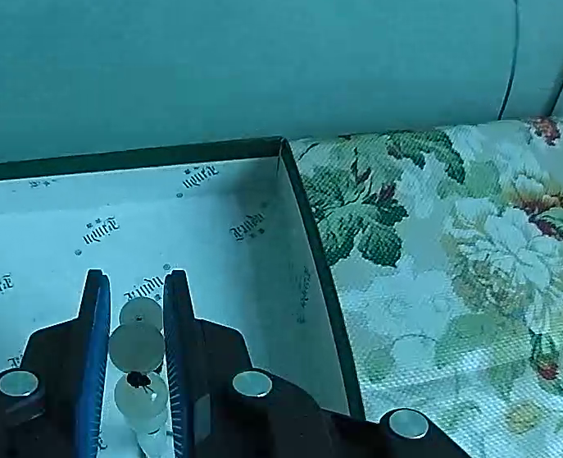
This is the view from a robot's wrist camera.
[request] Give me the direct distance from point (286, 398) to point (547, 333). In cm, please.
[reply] 20.2 centimetres
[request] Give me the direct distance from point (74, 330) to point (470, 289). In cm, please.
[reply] 20.2 centimetres
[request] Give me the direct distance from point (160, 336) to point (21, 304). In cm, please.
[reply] 12.3 centimetres
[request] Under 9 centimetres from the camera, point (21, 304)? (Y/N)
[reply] N
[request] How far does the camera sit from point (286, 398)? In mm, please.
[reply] 81 millimetres
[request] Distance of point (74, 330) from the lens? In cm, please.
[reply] 9.3 centimetres
